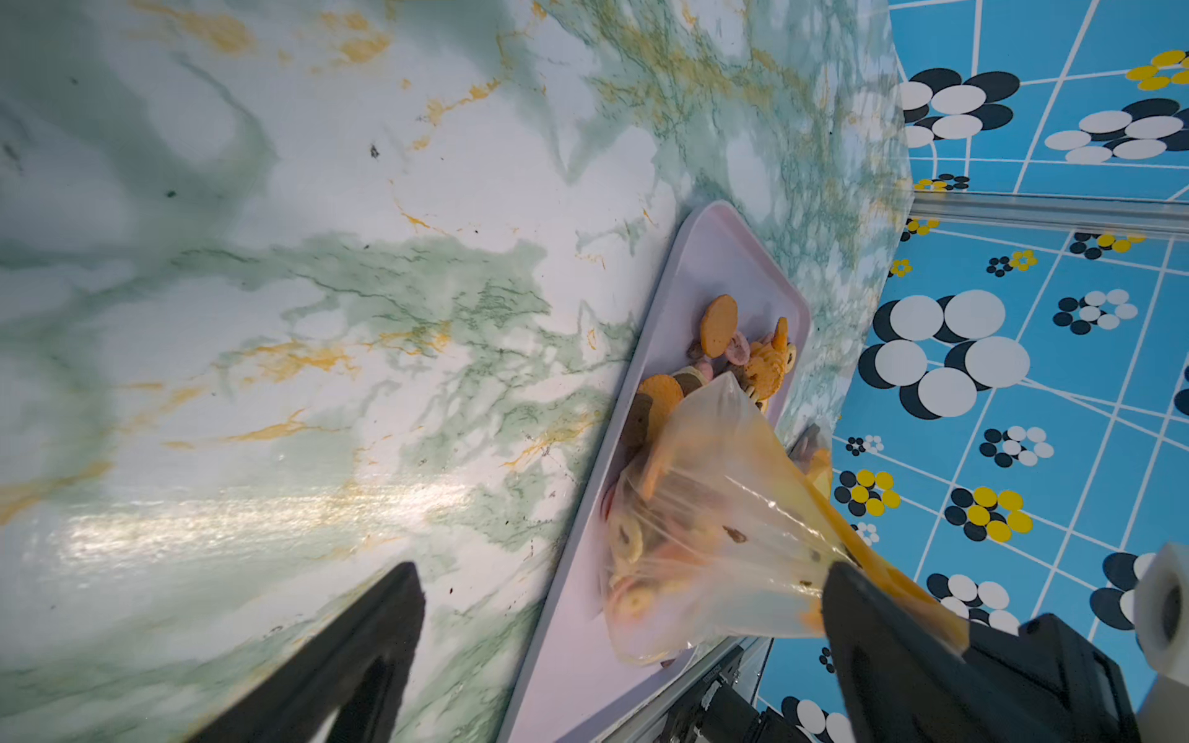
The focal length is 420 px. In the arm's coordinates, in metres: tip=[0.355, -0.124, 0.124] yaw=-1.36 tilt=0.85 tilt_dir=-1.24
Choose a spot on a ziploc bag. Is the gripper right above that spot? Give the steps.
Ziploc bag: at (728, 537)
Going straight down, the gripper lands at: (400, 409)
Offset right in the image ≈ 0.102 m
Offset up in the image ≈ -0.073 m
Image right, in the arm's axes = (cos(yaw), sin(yaw)) = (cos(-1.36), sin(-1.36)) = (0.209, -0.978)
Image up, in the arm's axes = (-sin(yaw), cos(yaw)) = (0.978, 0.209)
Move = offset right × image right + offset up × image up = 0.102 × (0.209, -0.978) + (-0.073) × (0.978, 0.209) = (-0.050, -0.115) m
Goal = tip + move = (0.355, -0.124) + (-0.050, -0.115) = (0.305, -0.239) m
Length of the move = √((-0.050)² + (-0.115)²) = 0.125 m
Lined up (within 0.02 m)? 0.125 ≥ 0.02, so no
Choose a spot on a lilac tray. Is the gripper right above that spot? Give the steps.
Lilac tray: at (576, 692)
Going straight down, the gripper lands at: (400, 409)
Offset right in the image ≈ 0.080 m
Offset up in the image ≈ -0.262 m
Image right, in the arm's axes = (cos(yaw), sin(yaw)) = (cos(-1.36), sin(-1.36)) = (0.209, -0.978)
Image up, in the arm's axes = (-sin(yaw), cos(yaw)) = (0.978, 0.209)
Move = offset right × image right + offset up × image up = 0.080 × (0.209, -0.978) + (-0.262) × (0.978, 0.209) = (-0.240, -0.133) m
Goal = tip + move = (0.355, -0.124) + (-0.240, -0.133) = (0.115, -0.257) m
Length of the move = √((-0.240)² + (-0.133)²) = 0.274 m
Lined up (within 0.02 m)? 0.274 ≥ 0.02, so no
